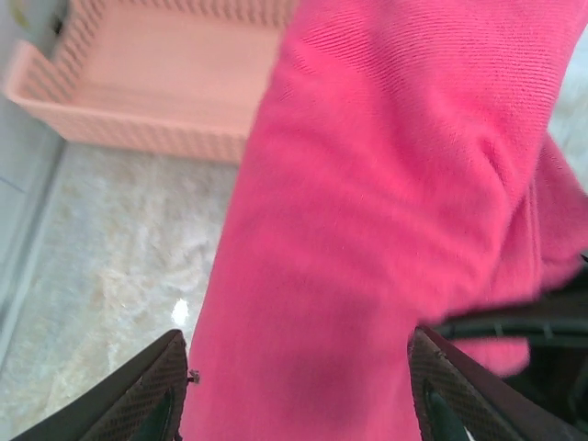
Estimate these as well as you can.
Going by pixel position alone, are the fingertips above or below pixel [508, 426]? Above
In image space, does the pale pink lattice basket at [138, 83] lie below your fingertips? No
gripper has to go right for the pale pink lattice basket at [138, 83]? No
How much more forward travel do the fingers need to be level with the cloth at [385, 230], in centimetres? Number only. 4.6
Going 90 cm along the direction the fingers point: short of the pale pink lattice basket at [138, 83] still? No
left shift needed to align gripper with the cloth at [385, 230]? No
